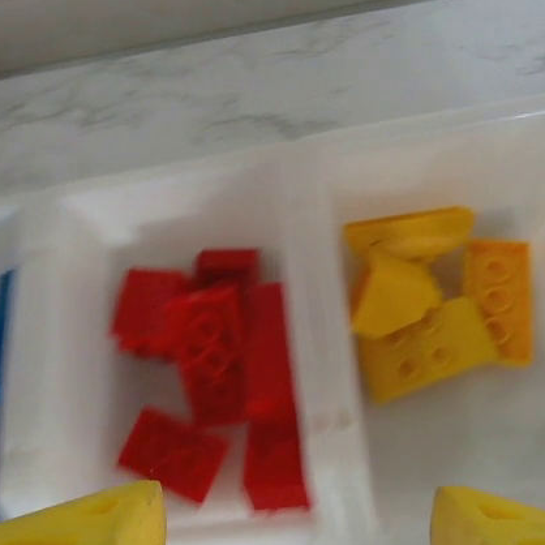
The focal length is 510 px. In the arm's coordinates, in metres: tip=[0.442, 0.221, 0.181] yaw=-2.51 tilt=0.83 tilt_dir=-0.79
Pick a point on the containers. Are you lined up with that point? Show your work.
Containers: at (329, 402)
Spot straight below the gripper: (347, 516)
Offset right in the picture ~ -0.004 m
Offset up in the picture ~ 0.037 m
Picture right, in the arm's axes = (cos(yaw), sin(yaw)) = (cos(-2.51), sin(-2.51)) = (-0.807, -0.590)
Picture up, in the arm's axes = (-sin(yaw), cos(yaw)) = (0.590, -0.807)
Move = offset right * picture right + offset up * picture up = -0.004 * (-0.807, -0.590) + 0.037 * (0.590, -0.807) = (0.025, -0.027) m
Goal = tip + move = (0.442, 0.221) + (0.025, -0.027) = (0.467, 0.194) m
Distance to move = sqrt(0.025**2 + (-0.027)**2) = 0.037 m
Lined up (within 0.02 m)? 0.037 >= 0.02, so no
